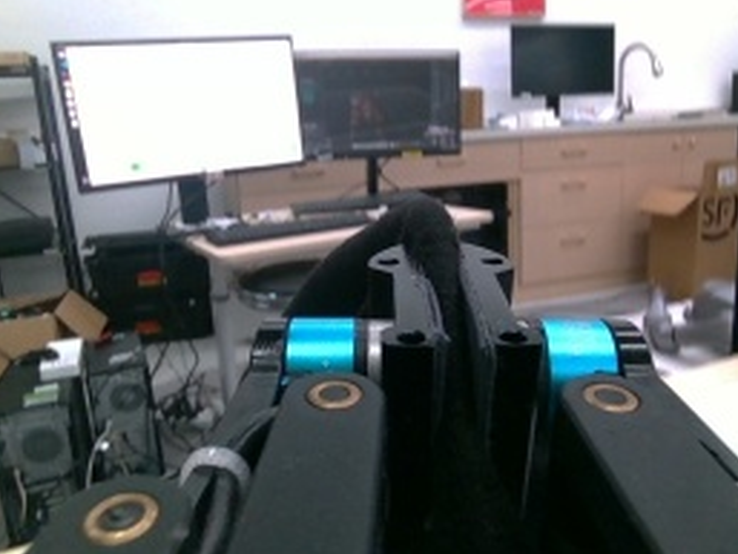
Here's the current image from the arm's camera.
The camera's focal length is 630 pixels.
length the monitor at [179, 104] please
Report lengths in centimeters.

roughly 60.5 cm

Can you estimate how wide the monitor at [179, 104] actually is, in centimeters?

roughly 35.9 cm

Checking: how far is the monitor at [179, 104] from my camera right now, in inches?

roughly 64.4 in

